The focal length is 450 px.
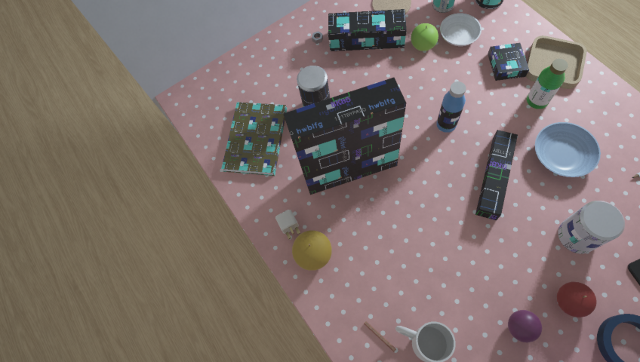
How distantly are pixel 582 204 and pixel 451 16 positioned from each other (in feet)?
1.766

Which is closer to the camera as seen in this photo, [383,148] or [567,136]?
[383,148]

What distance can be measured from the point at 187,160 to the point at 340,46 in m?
1.058

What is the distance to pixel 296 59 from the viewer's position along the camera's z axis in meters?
1.127

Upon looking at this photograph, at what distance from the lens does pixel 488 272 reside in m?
0.880

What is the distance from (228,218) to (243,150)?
2.741ft

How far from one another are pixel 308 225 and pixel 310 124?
279 millimetres

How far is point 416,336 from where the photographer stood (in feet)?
2.541

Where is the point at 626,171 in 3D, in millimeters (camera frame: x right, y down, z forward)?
(641, -20, 932)

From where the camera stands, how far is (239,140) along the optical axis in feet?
3.389

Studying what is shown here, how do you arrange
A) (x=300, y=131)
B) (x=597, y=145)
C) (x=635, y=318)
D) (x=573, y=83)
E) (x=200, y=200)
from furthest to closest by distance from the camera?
1. (x=200, y=200)
2. (x=573, y=83)
3. (x=597, y=145)
4. (x=635, y=318)
5. (x=300, y=131)

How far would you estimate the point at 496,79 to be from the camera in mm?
1042

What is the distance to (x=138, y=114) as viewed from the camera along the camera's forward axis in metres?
2.045

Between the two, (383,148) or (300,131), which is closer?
(300,131)

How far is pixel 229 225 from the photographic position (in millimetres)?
1792

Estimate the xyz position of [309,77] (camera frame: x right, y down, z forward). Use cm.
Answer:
(-2.2, -22.3, 95.4)

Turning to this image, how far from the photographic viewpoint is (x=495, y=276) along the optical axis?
876 millimetres

